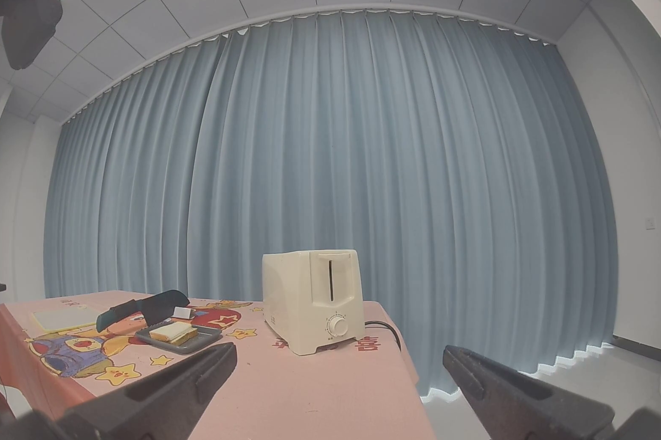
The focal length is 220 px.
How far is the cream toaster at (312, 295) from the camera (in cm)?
34.1
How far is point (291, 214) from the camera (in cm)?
122.4
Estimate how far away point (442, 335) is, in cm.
113.2
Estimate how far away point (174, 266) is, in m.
1.24
